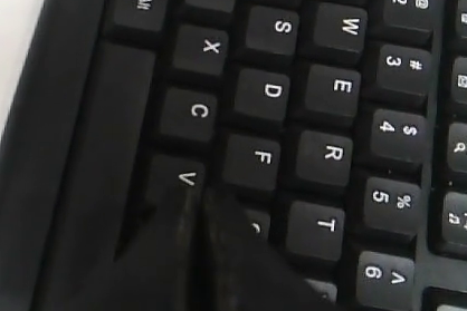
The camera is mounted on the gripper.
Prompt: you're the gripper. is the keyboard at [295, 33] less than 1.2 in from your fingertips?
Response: no

